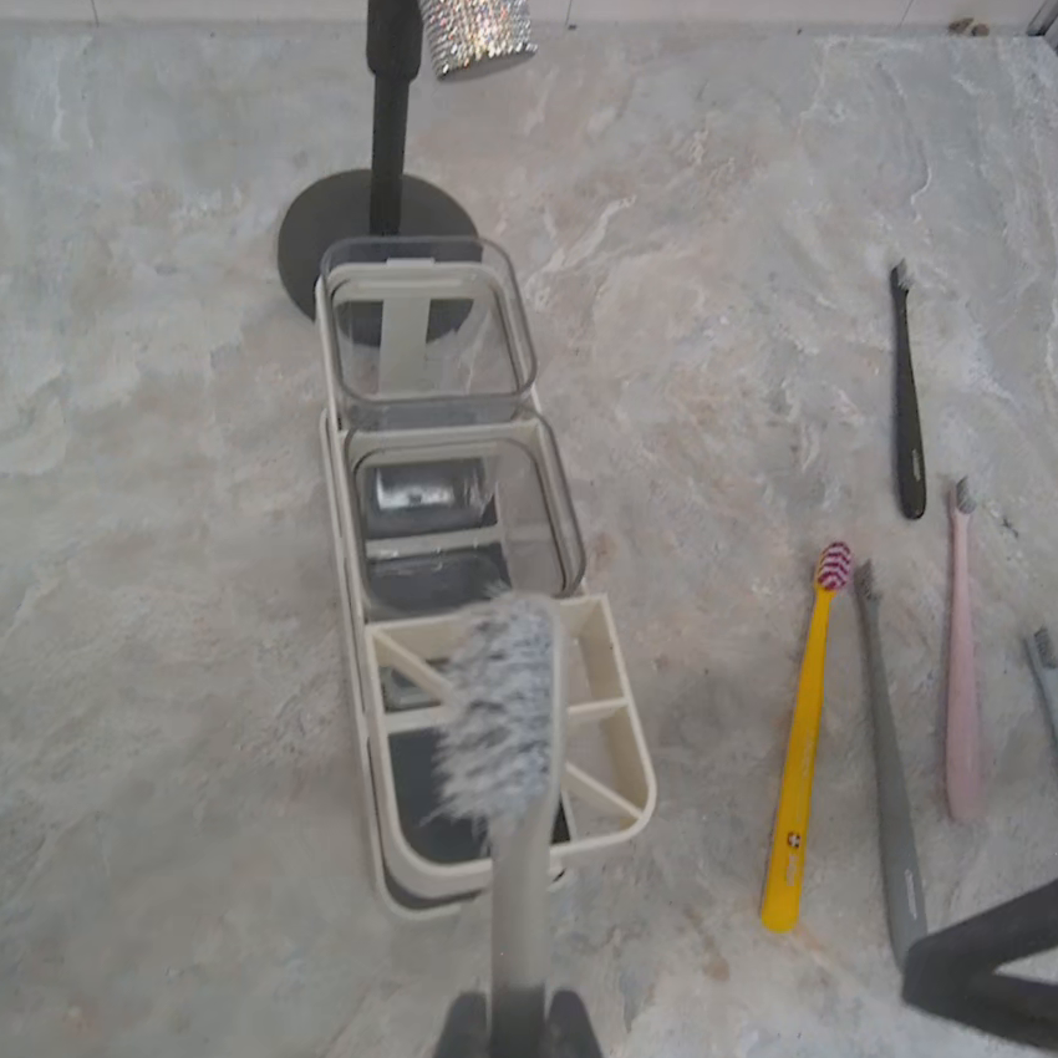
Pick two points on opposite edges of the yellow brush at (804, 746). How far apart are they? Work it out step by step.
Actual span ≈ 17.2 cm
Opposite edges: (776, 931), (836, 541)
Span in pixels = √((836 - 776)² + (931 - 541)²) = 395 px
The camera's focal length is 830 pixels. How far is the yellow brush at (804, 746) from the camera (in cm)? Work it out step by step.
Distance from the camera = focal length · actual span / span in pixels = 830 · 17.2 / 395 = 36.1 cm
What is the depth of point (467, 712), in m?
0.093
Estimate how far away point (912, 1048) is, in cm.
33.0
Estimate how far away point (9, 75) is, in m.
0.471
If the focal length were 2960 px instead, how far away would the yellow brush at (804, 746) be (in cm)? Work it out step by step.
Distance from the camera = focal length · actual span / span in pixels = 2960 · 17.2 / 395 = 128.9 cm
